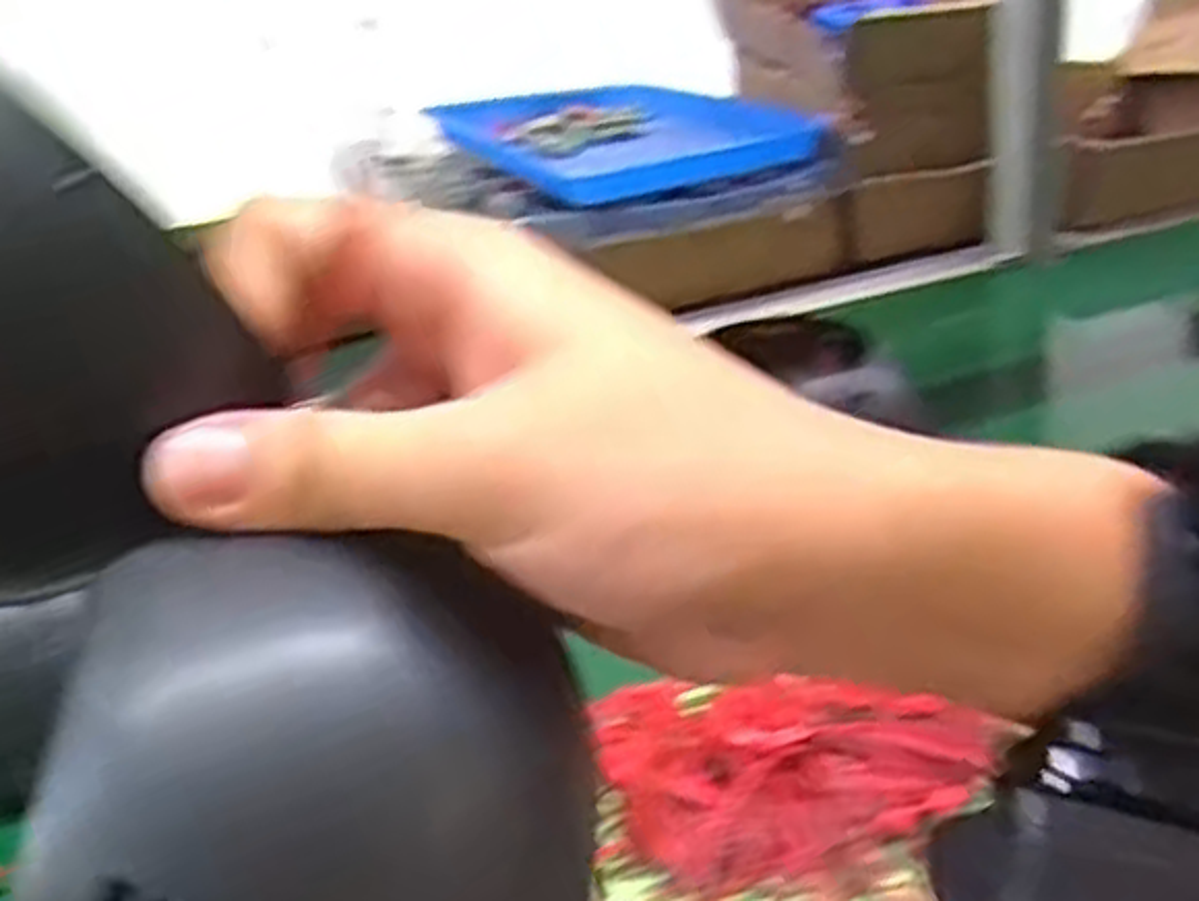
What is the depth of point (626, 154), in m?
1.075
